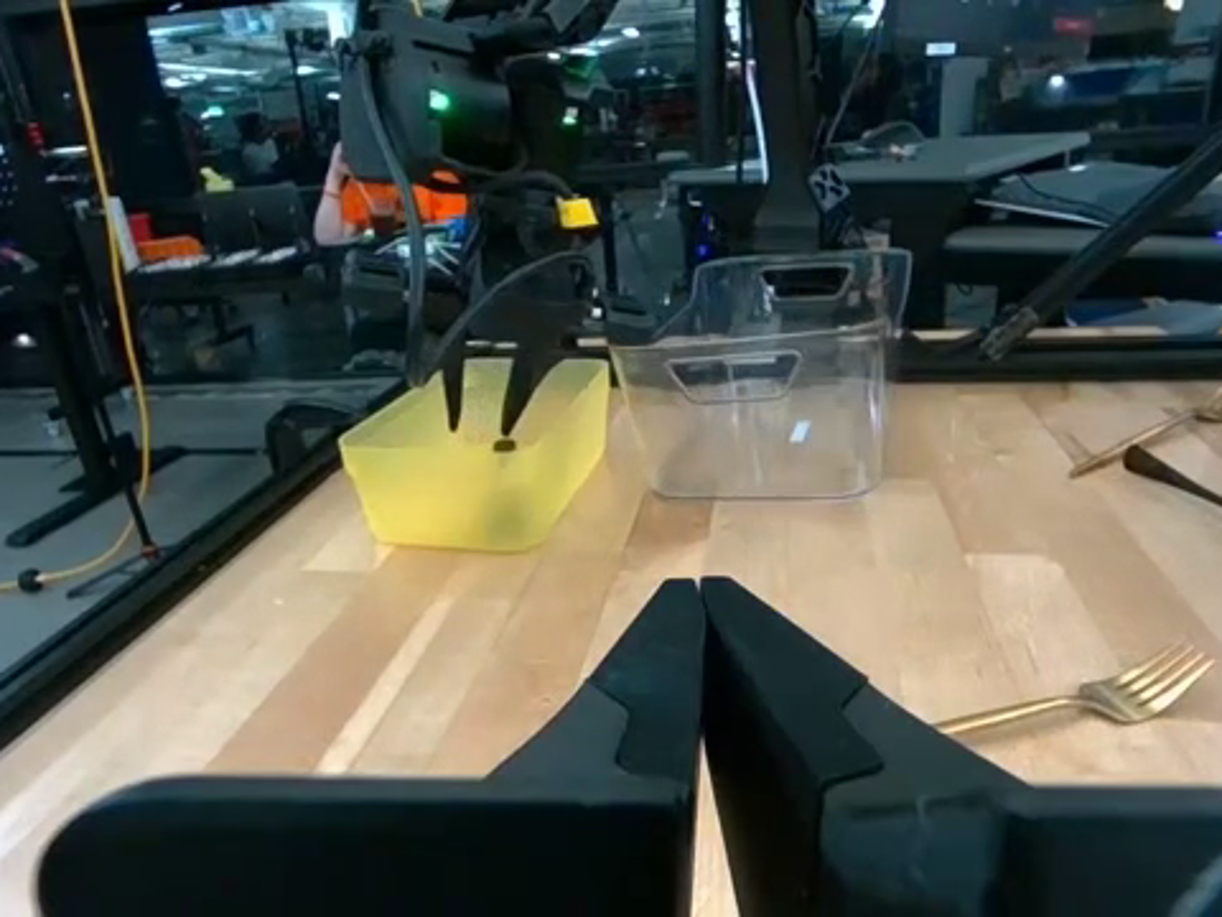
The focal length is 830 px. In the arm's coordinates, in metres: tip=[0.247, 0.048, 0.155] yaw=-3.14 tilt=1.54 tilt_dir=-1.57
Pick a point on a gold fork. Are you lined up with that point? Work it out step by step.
Gold fork: pixel (1131, 696)
Where the gripper would land, going straight down: below the image
Error right in the image: about 0.190 m
Error up in the image: about 0.181 m
Image right, in the arm's axes = (cos(yaw), sin(yaw)) = (cos(-3.14), sin(-3.14)) = (-1.000, -0.002)
Image up, in the arm's axes = (-sin(yaw), cos(yaw)) = (0.002, -1.000)
Move = error right * image right + error up * image up = 0.190 * (-1.000, -0.002) + 0.181 * (0.002, -1.000) = (-0.190, -0.181) m
New position = tip + move = (0.247, 0.048) + (-0.190, -0.181) = (0.057, -0.133) m
Length of the move = sqrt((-0.190)^2 + (-0.181)^2) = 0.262 m
Lined up (within 0.02 m)? 0.262 >= 0.02, so no
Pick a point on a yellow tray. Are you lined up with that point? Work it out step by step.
Yellow tray: pixel (451, 495)
Where the gripper would land, going straight down: below the image
Error right in the image: about -0.113 m
Error up in the image: about 0.346 m
Image right, in the arm's axes = (cos(yaw), sin(yaw)) = (cos(-3.14), sin(-3.14)) = (-1.000, -0.002)
Image up, in the arm's axes = (-sin(yaw), cos(yaw)) = (0.002, -1.000)
Move = error right * image right + error up * image up = -0.113 * (-1.000, -0.002) + 0.346 * (0.002, -1.000) = (0.114, -0.346) m
New position = tip + move = (0.247, 0.048) + (0.114, -0.346) = (0.361, -0.298) m
Length of the move = sqrt(0.114^2 + (-0.346)^2) = 0.364 m
Lined up (within 0.02 m)? 0.364 >= 0.02, so no
